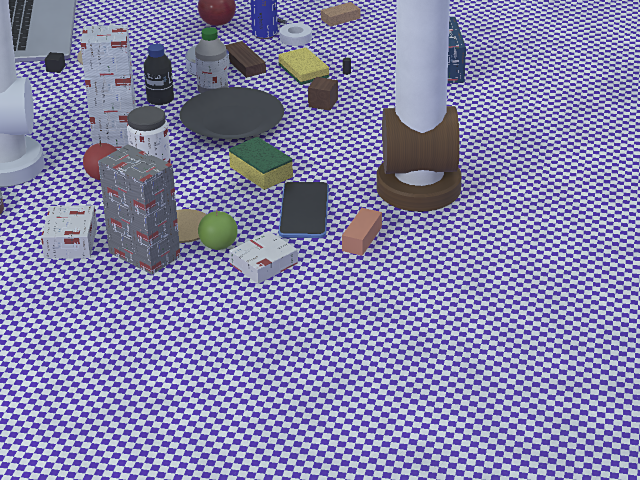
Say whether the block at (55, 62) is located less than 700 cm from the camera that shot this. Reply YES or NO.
YES

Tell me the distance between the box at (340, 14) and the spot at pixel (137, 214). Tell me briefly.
Just about 93 cm.

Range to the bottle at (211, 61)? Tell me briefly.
Maybe 270 cm.

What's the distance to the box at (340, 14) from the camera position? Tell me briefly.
Estimated at 297 cm.

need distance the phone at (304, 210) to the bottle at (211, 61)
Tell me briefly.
About 45 cm apart.

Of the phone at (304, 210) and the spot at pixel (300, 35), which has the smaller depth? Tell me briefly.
The phone at (304, 210) is closer to the camera.

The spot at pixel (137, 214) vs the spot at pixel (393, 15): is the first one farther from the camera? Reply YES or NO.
NO

